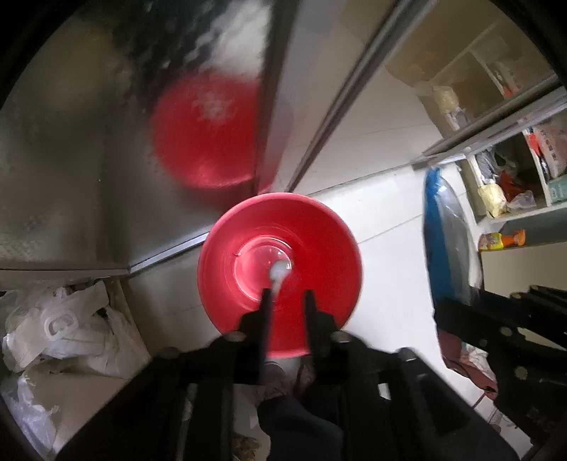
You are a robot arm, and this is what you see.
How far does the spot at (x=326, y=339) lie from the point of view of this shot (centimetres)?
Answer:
7.8 cm
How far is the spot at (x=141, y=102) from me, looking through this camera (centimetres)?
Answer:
6.7 cm
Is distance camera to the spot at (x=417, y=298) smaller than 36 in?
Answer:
Yes
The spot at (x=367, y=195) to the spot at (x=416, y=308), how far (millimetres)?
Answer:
374 mm
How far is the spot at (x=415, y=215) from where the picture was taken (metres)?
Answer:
0.585 m
